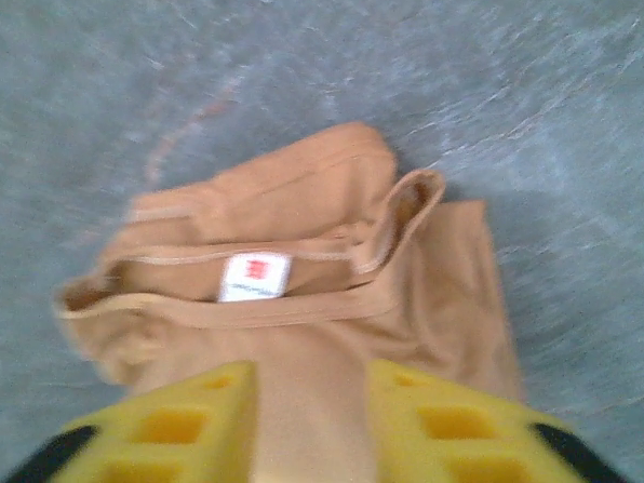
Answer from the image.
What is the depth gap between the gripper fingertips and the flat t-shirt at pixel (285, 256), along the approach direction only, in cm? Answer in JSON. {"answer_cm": 9.8}
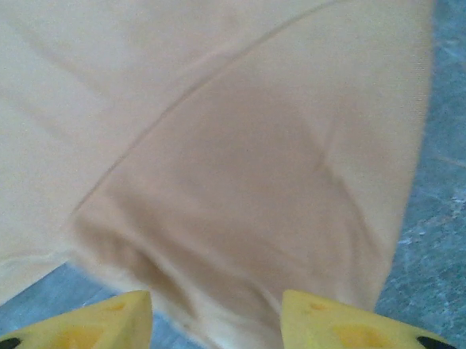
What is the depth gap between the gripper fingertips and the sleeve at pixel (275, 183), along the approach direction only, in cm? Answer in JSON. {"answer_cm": 5.2}
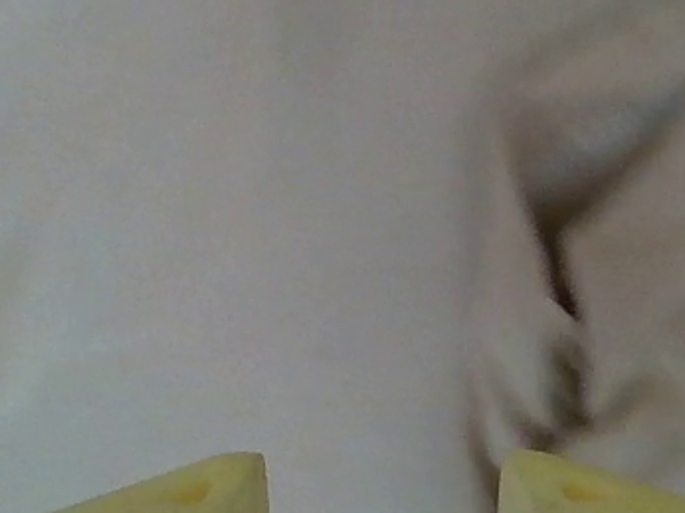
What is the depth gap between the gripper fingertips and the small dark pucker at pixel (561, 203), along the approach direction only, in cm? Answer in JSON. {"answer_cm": 5.0}
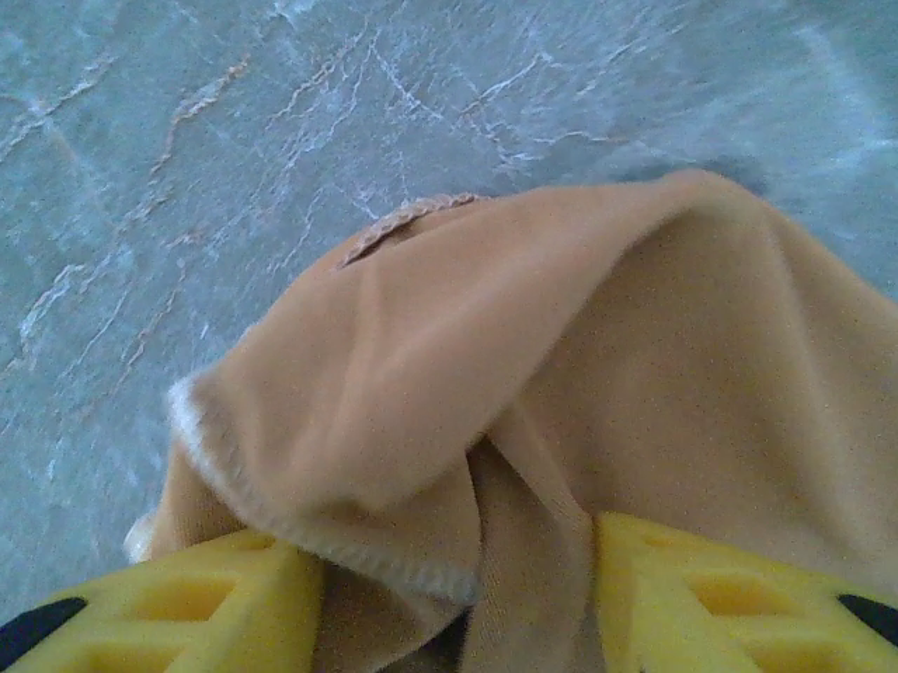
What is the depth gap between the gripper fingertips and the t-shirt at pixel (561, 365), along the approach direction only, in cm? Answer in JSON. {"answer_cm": 0.9}
